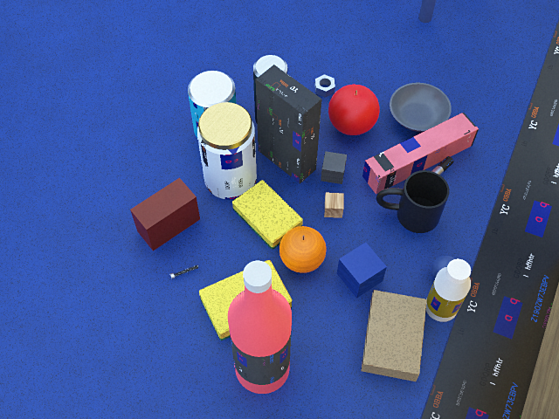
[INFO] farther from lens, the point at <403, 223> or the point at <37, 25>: The point at <37, 25>
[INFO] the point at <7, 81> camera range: 130.4 centimeters
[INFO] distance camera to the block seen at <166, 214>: 108.9 centimeters
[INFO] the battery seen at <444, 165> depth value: 119.8 centimeters
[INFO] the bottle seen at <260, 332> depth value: 85.0 centimeters
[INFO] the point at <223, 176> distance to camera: 111.9 centimeters
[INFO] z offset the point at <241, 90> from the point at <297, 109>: 24.9 centimeters
